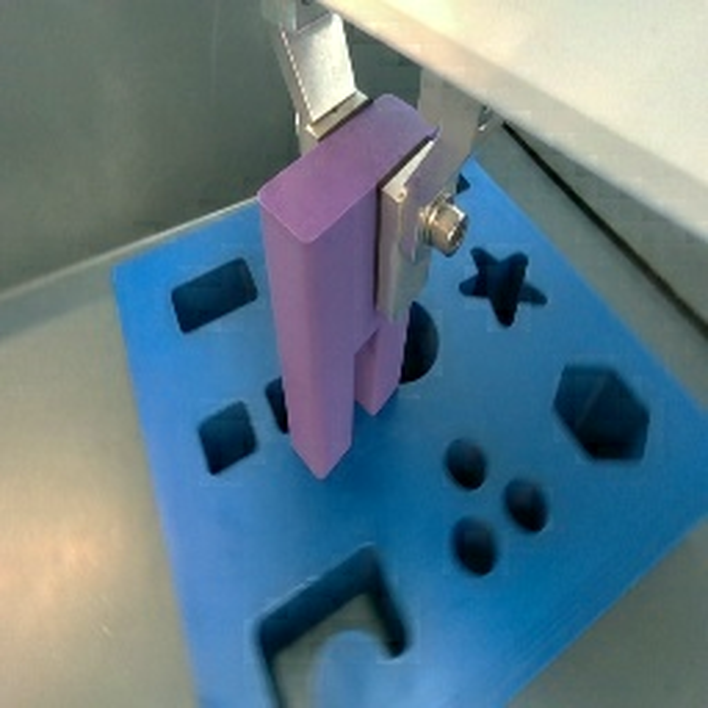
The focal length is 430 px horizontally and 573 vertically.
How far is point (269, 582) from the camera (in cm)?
16.3
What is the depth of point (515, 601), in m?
0.159
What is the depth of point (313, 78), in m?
0.121
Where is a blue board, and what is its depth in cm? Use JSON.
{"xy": [535, 460], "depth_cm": 18.6}
